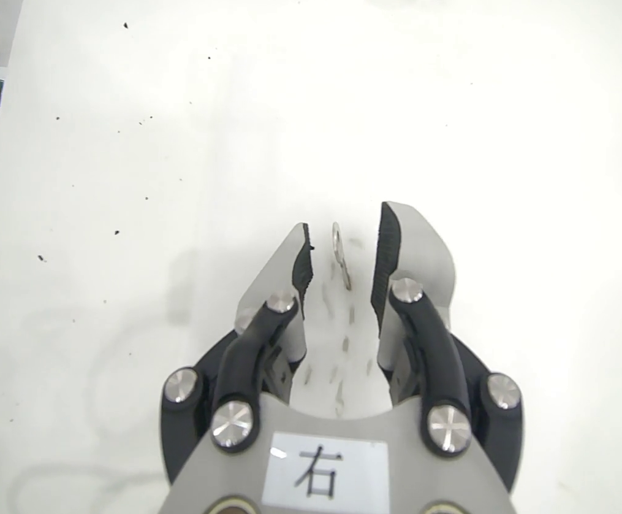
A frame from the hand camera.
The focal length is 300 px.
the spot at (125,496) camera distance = 14.6 cm
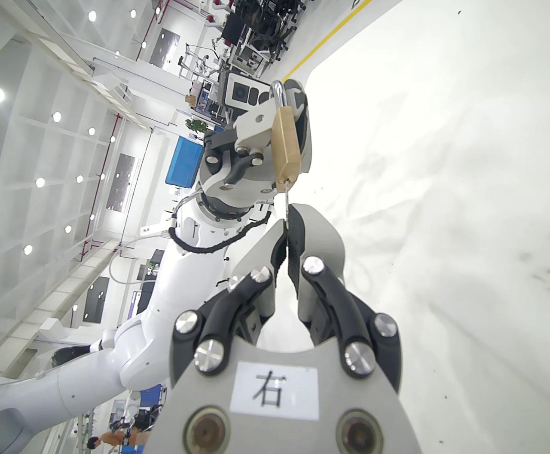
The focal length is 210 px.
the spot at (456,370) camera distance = 16.5 cm
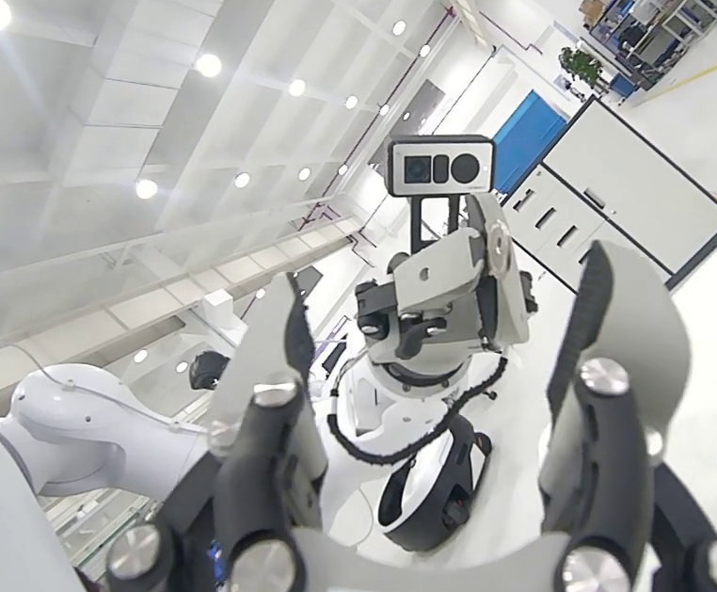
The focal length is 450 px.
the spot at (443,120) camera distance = 680.5 cm
